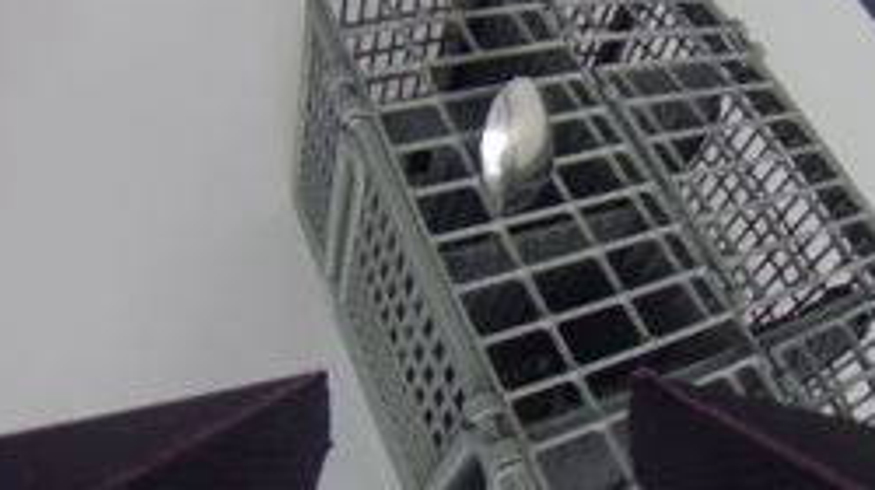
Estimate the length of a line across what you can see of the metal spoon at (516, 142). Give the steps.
Physical size ≈ 3.3 cm
Edges: (516, 78), (516, 208)
Apparent size = 208 − 78 = 130 px
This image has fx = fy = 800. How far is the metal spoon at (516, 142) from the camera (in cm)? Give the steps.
Distance from the camera = focal length × physical size / apparent size = 800 × 3.3 / 130 = 20.3 cm
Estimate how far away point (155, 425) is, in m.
0.076
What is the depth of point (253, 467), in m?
0.088
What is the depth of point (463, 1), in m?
0.260
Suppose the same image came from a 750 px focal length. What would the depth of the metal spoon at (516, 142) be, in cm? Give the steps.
Distance from the camera = focal length × physical size / apparent size = 750 × 3.3 / 130 = 19.0 cm
